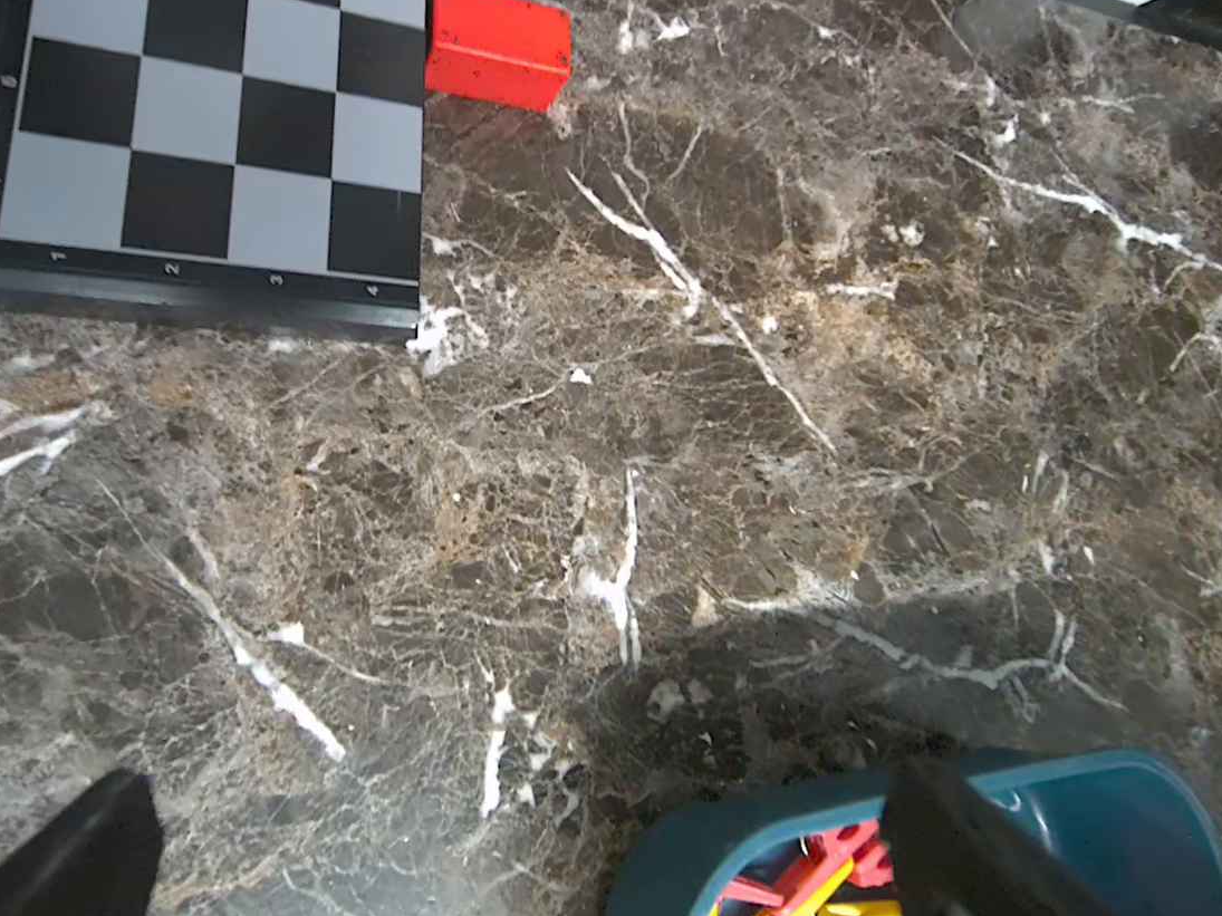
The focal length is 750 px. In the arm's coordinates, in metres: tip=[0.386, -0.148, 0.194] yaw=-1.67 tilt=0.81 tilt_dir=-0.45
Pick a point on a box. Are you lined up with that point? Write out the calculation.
Box: pixel (665, 858)
Going straight down, the gripper lands at: (334, 678)
Error right in the image ≈ 0.105 m
Error up in the image ≈ -0.053 m
Image right, in the arm's axes = (cos(yaw), sin(yaw)) = (cos(-1.67), sin(-1.67)) = (-0.099, -0.995)
Image up, in the arm's axes = (-sin(yaw), cos(yaw)) = (0.995, -0.099)
Move = error right × image right + error up × image up = 0.105 × (-0.099, -0.995) + (-0.053) × (0.995, -0.099) = (-0.063, -0.099) m
Target = tip + move = (0.386, -0.148) + (-0.063, -0.099) = (0.323, -0.247) m
Distance to move = √((-0.063)² + (-0.099)²) = 0.117 m
Lined up (within 0.02 m)? 0.117 ≥ 0.02, so no
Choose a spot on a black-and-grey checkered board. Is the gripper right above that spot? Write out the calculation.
Black-and-grey checkered board: pixel (215, 23)
Going straight down, the gripper lands at: (334, 678)
Error right in the image ≈ -0.057 m
Error up in the image ≈ 0.202 m
Image right, in the arm's axes = (cos(yaw), sin(yaw)) = (cos(-1.67), sin(-1.67)) = (-0.099, -0.995)
Image up, in the arm's axes = (-sin(yaw), cos(yaw)) = (0.995, -0.099)
Move = error right × image right + error up × image up = -0.057 × (-0.099, -0.995) + 0.202 × (0.995, -0.099) = (0.207, 0.037) m
Target = tip + move = (0.386, -0.148) + (0.207, 0.037) = (0.593, -0.111) m
Distance to move = √(0.207² + 0.037²) = 0.210 m
Lined up (within 0.02 m)? 0.210 ≥ 0.02, so no
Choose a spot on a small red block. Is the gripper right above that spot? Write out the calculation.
Small red block: pixel (497, 46)
Going straight down, the gripper lands at: (334, 678)
Error right in the image ≈ 0.044 m
Error up in the image ≈ 0.220 m
Image right, in the arm's axes = (cos(yaw), sin(yaw)) = (cos(-1.67), sin(-1.67)) = (-0.099, -0.995)
Image up, in the arm's axes = (-sin(yaw), cos(yaw)) = (0.995, -0.099)
Move = error right × image right + error up × image up = 0.044 × (-0.099, -0.995) + 0.220 × (0.995, -0.099) = (0.215, -0.066) m
Target = tip + move = (0.386, -0.148) + (0.215, -0.066) = (0.601, -0.214) m
Distance to move = √(0.215² + (-0.066)²) = 0.225 m
Lined up (within 0.02 m)? 0.225 ≥ 0.02, so no
